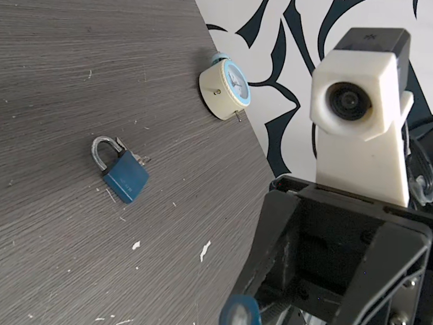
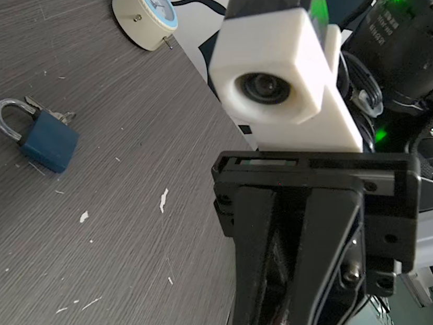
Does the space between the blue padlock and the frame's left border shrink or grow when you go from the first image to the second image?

shrink

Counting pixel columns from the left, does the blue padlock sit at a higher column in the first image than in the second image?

yes

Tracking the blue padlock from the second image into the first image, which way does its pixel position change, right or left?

right

